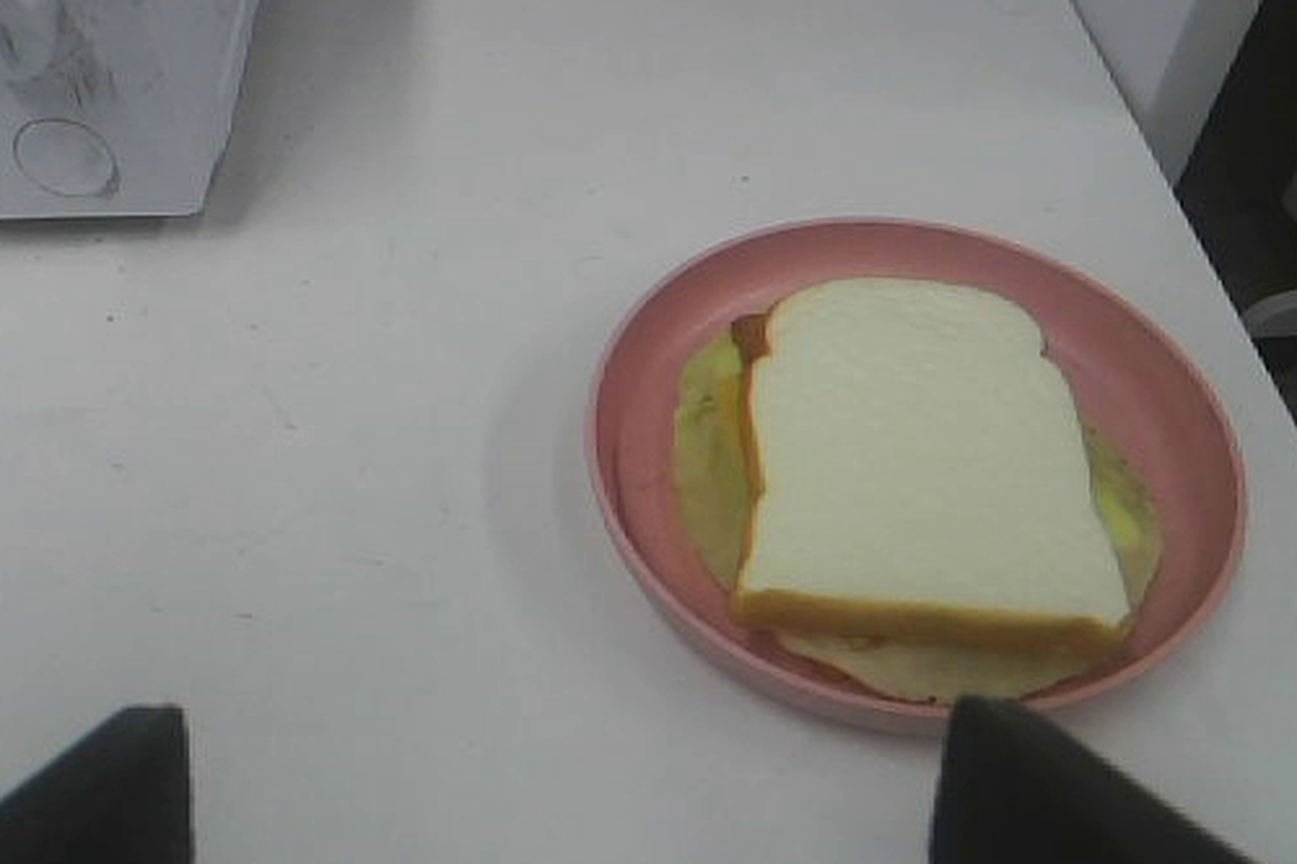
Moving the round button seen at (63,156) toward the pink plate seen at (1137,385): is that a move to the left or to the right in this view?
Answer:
Right.
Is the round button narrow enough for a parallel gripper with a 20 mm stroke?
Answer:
Nope.
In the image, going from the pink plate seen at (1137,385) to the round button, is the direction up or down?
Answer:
Up.
